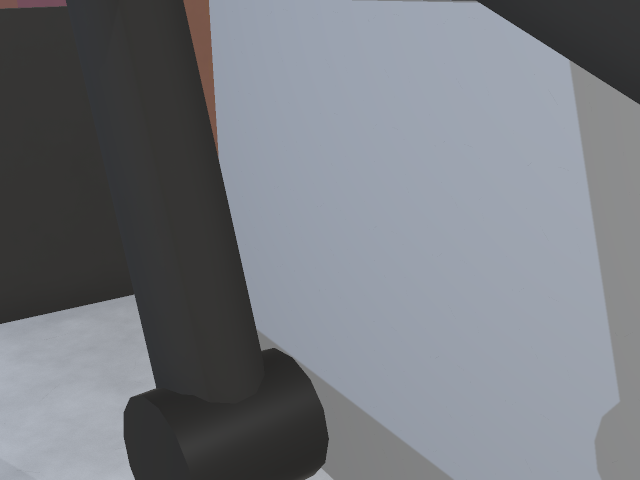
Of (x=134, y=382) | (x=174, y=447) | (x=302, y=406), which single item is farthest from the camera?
(x=134, y=382)

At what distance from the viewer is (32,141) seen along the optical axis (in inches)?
29.81

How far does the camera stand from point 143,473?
367mm

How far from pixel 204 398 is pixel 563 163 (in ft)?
0.813

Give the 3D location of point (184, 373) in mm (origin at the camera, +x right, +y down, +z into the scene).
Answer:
(-59, 58, 347)

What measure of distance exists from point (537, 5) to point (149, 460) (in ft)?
0.910

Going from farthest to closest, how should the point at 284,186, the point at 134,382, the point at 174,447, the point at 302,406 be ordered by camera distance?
the point at 284,186 > the point at 134,382 > the point at 302,406 > the point at 174,447

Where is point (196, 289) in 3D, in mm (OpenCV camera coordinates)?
(-53, 21, 344)

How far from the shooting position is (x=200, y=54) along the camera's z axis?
2.934 meters

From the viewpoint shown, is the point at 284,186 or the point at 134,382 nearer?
the point at 134,382

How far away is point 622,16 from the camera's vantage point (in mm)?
136

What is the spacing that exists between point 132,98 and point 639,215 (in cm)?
26.5

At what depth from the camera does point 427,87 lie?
0.552 metres

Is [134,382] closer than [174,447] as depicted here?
No

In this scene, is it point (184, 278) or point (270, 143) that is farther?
point (270, 143)

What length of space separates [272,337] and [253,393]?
1.617 feet

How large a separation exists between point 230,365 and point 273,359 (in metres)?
0.034

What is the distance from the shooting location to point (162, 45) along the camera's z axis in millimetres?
340

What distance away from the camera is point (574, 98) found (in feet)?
1.457

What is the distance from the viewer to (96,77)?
34.2 centimetres

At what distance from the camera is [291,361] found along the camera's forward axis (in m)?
0.378

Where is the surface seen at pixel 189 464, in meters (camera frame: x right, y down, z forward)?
(-0.053, 0.092, 0.327)
